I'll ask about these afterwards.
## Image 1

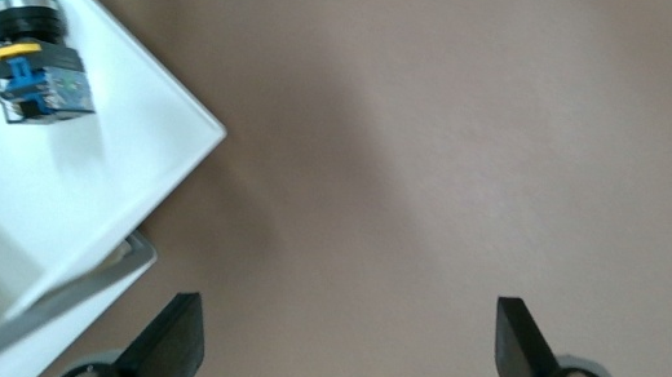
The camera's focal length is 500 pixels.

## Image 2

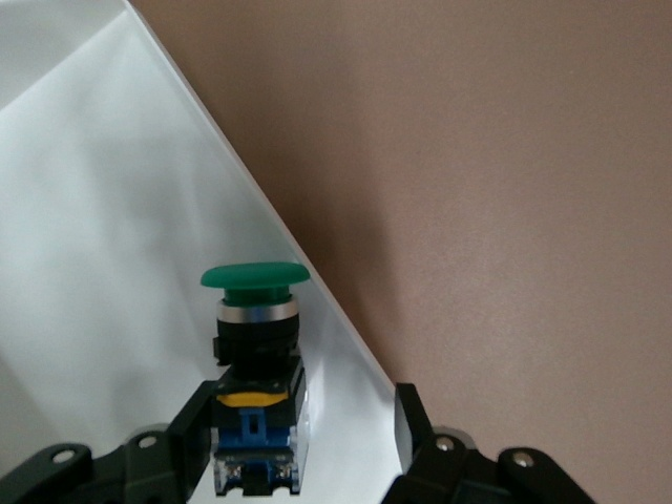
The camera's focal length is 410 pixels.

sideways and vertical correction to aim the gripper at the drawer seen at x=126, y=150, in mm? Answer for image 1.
left by 145; up by 30
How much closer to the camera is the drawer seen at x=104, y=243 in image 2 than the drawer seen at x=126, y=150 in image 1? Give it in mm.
124
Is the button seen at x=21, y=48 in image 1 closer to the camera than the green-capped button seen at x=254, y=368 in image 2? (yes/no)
No
